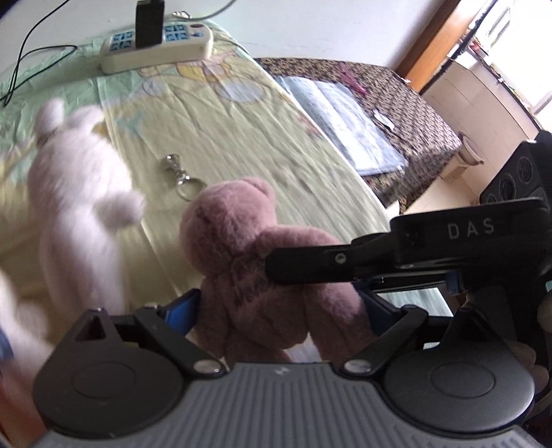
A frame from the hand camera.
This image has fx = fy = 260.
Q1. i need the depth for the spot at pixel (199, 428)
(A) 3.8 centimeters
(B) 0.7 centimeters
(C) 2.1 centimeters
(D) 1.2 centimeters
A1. A

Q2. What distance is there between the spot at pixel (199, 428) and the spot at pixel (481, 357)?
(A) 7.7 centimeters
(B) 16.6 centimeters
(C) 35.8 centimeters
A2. A

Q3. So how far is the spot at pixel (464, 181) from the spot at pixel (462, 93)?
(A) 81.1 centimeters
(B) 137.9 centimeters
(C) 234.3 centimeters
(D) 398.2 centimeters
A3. A

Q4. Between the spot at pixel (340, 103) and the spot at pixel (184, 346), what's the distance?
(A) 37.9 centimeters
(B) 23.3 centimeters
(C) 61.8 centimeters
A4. C

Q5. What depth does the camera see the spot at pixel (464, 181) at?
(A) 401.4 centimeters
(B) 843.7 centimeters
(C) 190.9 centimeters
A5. C

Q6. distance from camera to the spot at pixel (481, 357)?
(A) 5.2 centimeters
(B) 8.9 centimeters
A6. A

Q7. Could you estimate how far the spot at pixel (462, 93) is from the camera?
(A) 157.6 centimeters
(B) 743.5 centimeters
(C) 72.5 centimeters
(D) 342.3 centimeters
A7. A

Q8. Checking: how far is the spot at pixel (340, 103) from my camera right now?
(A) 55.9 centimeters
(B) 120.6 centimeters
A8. A

